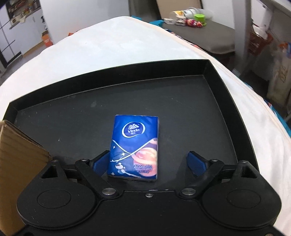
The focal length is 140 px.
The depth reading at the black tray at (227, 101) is 14.7 cm.
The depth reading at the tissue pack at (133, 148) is 11.4 cm.
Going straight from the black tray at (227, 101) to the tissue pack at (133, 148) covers 12.4 cm.
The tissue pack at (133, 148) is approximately 4.2 cm in width.
